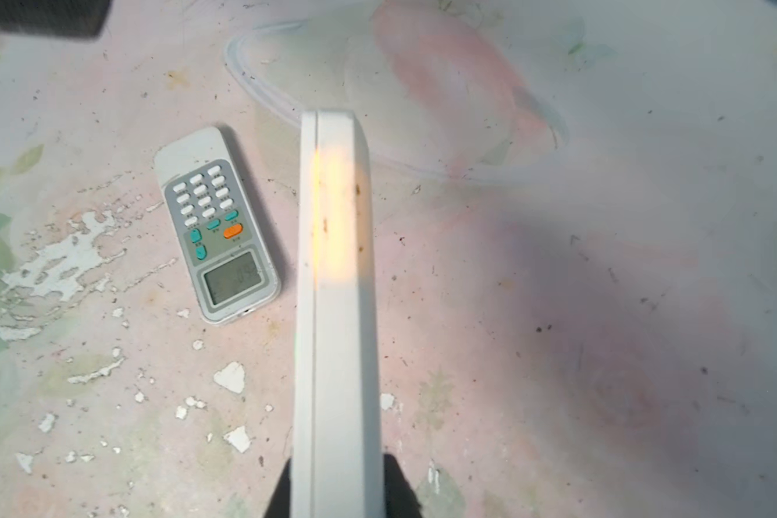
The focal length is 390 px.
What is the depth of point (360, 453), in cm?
6.2
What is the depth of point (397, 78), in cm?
31.1
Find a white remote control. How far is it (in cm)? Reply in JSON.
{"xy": [227, 258], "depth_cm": 26.6}
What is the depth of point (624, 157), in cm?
27.8
